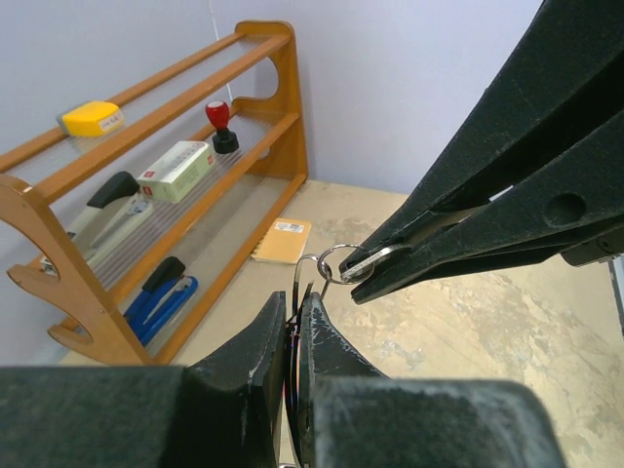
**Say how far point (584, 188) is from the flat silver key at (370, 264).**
6.5 centimetres

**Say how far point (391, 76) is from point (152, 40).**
40.0 centimetres

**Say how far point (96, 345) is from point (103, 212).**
17.0 centimetres

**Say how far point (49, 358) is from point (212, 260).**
26.6 centimetres

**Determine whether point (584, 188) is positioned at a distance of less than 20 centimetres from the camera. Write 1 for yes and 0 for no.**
1

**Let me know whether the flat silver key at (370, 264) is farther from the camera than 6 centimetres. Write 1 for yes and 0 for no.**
1

